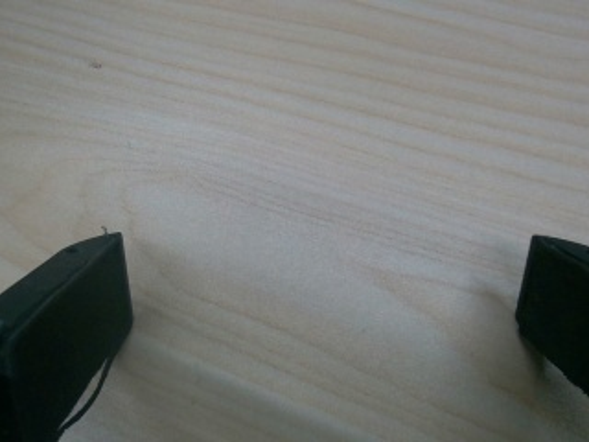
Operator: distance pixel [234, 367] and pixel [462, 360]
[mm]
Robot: 53 mm
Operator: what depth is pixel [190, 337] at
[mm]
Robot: 95 mm
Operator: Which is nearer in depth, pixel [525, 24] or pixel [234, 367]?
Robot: pixel [234, 367]
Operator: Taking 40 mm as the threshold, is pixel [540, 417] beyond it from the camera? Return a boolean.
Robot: true
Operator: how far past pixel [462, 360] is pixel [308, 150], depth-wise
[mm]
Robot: 27 mm
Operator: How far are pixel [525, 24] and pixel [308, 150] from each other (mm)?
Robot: 99 mm
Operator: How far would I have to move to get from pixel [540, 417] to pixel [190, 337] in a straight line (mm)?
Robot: 81 mm
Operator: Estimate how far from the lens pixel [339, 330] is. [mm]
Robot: 97 mm
